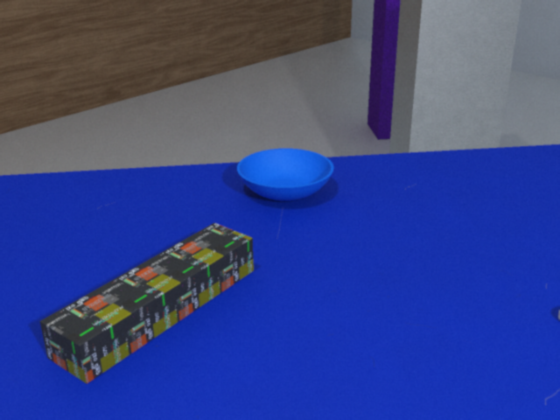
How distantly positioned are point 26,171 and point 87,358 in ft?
8.314

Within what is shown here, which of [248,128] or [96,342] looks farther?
[248,128]

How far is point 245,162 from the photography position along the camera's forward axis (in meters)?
0.764

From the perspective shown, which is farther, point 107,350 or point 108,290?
point 108,290

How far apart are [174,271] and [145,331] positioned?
0.055m

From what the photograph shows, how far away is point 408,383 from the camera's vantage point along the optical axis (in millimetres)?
481

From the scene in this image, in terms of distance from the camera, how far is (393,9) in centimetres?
282.7

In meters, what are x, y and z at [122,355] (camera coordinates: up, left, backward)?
(-0.109, 0.117, -0.505)

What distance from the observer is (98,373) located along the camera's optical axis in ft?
1.605

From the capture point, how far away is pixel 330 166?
29.43 inches

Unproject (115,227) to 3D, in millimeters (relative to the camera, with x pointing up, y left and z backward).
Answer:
(-18, 168, -687)

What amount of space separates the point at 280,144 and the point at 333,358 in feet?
8.470

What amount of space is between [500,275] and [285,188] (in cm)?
22.8

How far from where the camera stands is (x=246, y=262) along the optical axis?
0.599 m

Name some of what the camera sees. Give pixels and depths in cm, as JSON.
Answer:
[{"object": "box", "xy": [145, 301], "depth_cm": 51.2}]

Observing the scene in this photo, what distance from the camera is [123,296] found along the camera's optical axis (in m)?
0.518

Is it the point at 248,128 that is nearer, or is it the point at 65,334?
the point at 65,334

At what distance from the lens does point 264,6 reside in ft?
13.630
